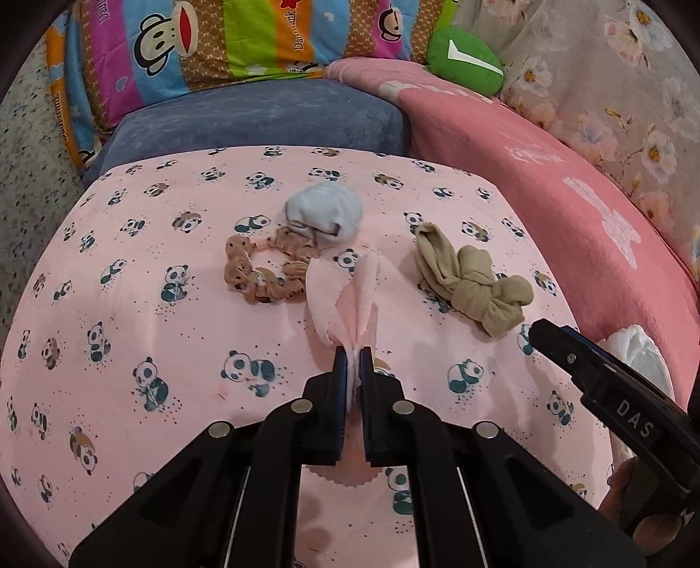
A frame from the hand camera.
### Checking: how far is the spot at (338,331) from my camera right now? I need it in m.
approximately 0.133 m

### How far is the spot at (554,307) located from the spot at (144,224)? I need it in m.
approximately 0.435 m

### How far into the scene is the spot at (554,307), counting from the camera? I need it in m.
approximately 0.226 m

